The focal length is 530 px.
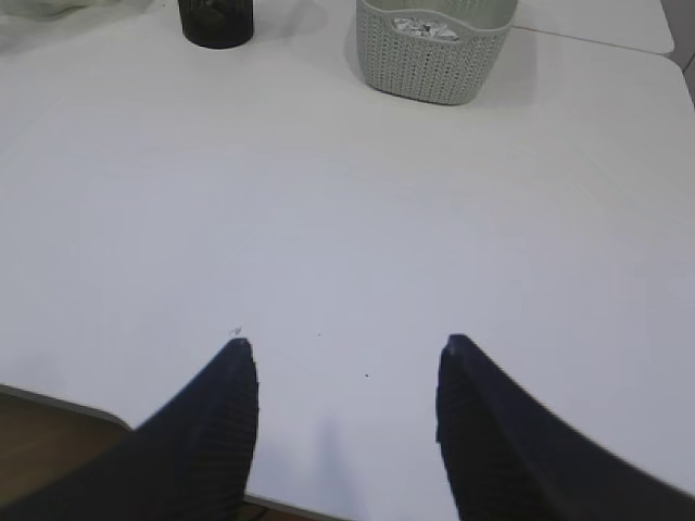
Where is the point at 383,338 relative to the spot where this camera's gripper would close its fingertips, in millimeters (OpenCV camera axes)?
(26, 44, 255)

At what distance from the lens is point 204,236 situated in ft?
1.377

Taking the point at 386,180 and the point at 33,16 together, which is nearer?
the point at 386,180

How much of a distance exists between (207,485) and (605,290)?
40.4cm

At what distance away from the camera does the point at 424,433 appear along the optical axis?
336mm

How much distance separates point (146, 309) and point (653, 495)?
0.359m

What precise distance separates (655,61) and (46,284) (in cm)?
68.0

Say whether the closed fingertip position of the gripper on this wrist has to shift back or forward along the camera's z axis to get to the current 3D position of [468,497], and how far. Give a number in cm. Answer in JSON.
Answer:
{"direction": "back", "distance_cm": 2.3}

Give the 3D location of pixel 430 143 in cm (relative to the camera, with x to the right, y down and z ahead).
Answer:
(7.8, -9.2, 51.4)

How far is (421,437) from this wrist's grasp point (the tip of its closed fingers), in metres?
0.240

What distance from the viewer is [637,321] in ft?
1.317

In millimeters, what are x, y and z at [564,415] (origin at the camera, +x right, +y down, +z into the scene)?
(140, 115, 351)

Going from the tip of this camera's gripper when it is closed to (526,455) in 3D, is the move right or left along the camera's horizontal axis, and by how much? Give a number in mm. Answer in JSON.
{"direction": "right", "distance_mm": 25}

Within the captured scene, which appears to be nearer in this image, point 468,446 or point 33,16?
point 468,446

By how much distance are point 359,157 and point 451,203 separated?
0.095 metres

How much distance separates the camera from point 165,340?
0.362m

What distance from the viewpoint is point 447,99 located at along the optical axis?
0.546 m

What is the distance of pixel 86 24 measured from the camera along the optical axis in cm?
59.4

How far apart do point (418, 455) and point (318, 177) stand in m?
0.246

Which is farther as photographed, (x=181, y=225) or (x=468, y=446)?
(x=181, y=225)

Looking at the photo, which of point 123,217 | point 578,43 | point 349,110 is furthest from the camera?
point 578,43

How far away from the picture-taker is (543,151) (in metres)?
0.519

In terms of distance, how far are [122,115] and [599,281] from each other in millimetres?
442

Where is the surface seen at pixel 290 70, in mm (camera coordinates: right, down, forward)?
(-63, -181, 572)

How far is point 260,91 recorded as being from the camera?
0.542 m

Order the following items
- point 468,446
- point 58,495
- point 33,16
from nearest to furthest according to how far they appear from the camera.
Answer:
point 58,495
point 468,446
point 33,16

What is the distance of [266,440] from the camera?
32.7 cm
